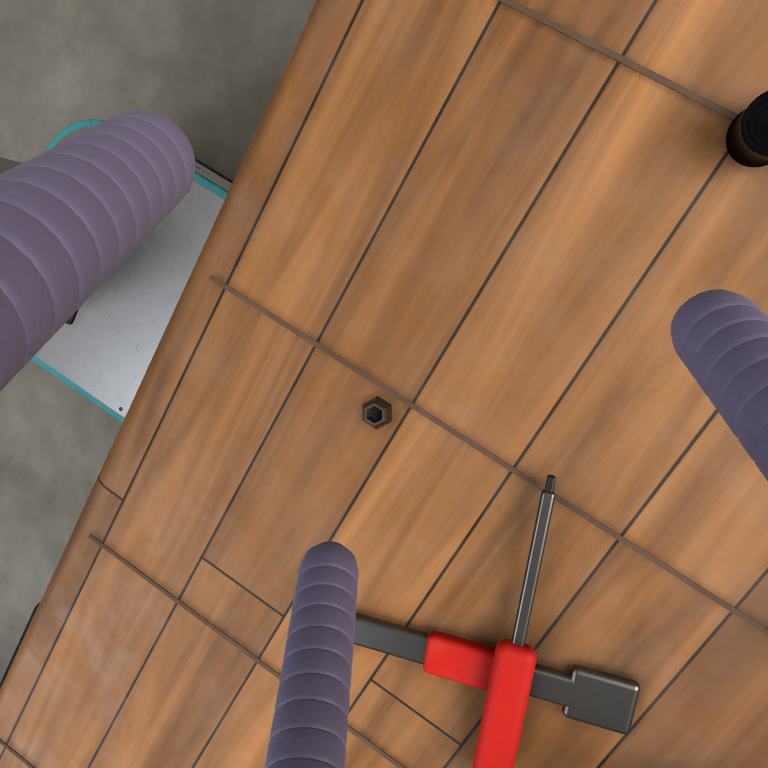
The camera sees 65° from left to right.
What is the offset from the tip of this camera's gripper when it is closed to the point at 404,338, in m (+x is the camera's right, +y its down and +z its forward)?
(0.012, -0.031, 0.319)

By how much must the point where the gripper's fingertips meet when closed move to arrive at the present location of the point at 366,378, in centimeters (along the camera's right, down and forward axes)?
(-1.7, 0.0, 32.9)

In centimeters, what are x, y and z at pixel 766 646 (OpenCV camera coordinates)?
(26.9, 18.4, 42.4)

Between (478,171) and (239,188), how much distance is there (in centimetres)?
18.8

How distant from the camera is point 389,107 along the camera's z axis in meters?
0.438

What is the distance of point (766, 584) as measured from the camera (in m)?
0.418

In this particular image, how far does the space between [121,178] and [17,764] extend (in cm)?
77.8

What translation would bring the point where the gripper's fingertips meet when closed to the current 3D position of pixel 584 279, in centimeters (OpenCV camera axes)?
(13.6, -6.9, 28.0)

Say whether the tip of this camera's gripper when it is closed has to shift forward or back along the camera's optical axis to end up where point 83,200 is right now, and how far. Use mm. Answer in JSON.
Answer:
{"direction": "back", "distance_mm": 67}

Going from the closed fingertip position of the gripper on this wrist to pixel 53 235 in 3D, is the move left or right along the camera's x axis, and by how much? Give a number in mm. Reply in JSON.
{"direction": "left", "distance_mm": 40}

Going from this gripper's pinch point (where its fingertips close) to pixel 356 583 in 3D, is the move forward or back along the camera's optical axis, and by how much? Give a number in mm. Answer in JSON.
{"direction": "forward", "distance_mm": 24}

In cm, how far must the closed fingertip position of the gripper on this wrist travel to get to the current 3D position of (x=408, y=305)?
31.9

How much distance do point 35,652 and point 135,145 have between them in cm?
67.2

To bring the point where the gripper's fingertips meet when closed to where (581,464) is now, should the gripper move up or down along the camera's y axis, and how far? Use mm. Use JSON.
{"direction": "down", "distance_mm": 62}

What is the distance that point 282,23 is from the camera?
1251 millimetres

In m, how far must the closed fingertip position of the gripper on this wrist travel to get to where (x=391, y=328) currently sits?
0.322

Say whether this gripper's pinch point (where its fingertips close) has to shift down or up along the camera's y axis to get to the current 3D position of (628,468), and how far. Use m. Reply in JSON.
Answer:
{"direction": "down", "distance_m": 0.064}

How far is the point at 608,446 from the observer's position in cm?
43.2

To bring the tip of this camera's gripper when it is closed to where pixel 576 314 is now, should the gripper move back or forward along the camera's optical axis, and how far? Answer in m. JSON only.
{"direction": "forward", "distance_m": 0.284}

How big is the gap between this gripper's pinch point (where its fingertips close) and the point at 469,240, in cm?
31.8
